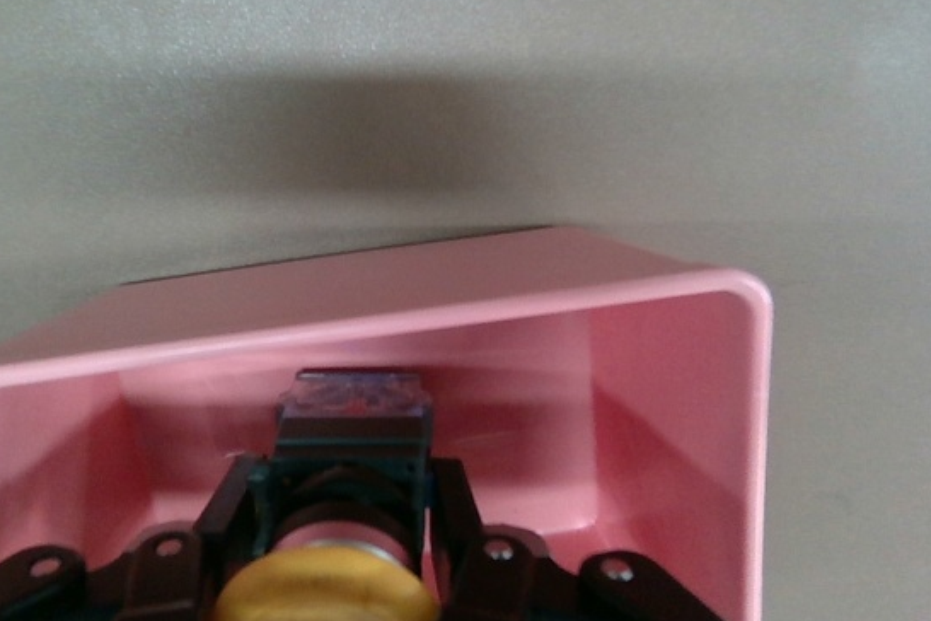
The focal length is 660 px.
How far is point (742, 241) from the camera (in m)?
0.181
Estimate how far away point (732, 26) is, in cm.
16.7
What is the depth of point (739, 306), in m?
0.112
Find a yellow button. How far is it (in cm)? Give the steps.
Location: (329, 615)
Edge pixels: (217, 603), (435, 603)
Span in the image = 435 - 217 = 218 px
Actual span ≈ 3.4 cm
Depth = focal length × actual span / span in the image = 660 × 3.4 / 218 = 10.3 cm
